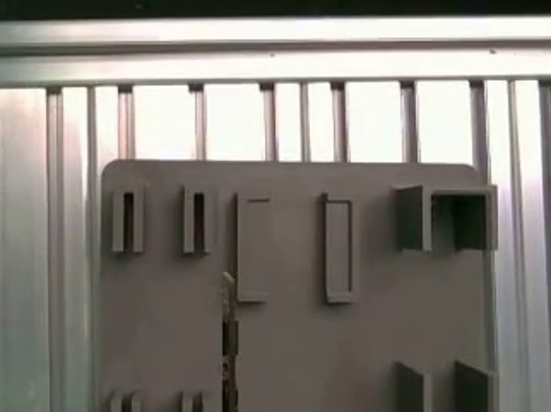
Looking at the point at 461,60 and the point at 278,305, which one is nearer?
the point at 278,305

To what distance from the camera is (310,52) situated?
382mm

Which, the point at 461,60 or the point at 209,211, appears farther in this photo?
the point at 461,60

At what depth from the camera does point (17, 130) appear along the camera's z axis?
356 mm

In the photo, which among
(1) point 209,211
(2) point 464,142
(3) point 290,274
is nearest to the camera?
(1) point 209,211

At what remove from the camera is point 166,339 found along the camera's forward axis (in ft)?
1.175

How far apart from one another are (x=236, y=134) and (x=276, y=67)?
43 millimetres

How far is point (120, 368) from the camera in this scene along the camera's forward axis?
35.4 centimetres

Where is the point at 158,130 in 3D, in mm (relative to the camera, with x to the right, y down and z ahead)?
(-64, -41, 367)

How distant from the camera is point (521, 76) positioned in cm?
40.0

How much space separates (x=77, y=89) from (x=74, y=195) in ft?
0.192

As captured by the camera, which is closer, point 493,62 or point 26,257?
point 26,257

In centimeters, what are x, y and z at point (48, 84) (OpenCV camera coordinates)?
(-12.4, -6.7, 35.9)

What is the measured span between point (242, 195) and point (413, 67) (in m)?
0.123

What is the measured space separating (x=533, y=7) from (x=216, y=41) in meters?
1.041

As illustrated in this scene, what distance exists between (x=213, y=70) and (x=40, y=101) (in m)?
0.097

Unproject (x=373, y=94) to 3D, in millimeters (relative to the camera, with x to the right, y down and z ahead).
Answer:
(54, -62, 386)

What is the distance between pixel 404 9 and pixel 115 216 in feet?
3.249

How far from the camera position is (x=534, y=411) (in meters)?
0.393

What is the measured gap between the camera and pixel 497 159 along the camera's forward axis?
0.396 metres

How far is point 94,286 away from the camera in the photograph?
14.12 inches

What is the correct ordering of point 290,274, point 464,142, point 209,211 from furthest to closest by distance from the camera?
point 464,142 → point 290,274 → point 209,211

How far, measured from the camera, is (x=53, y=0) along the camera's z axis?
111.1cm
